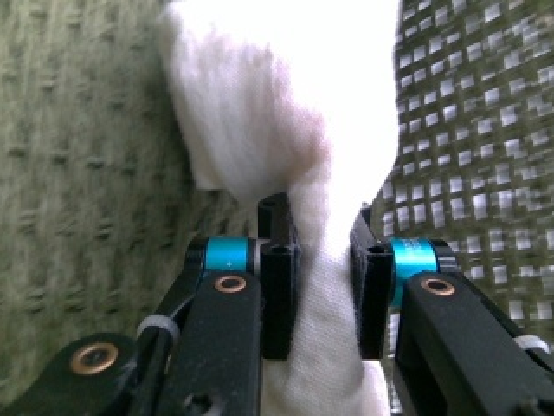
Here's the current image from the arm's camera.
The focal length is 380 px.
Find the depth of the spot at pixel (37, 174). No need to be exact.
4 in
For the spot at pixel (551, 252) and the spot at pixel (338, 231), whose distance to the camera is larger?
the spot at pixel (551, 252)
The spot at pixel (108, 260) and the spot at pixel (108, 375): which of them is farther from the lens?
the spot at pixel (108, 260)
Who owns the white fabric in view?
I can't tell from the photo who owns the white fabric.
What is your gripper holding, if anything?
My gripper is holding a piece of white cloth between its fingers.
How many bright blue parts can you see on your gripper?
I can see two bright blue parts on my gripper, one on each side.
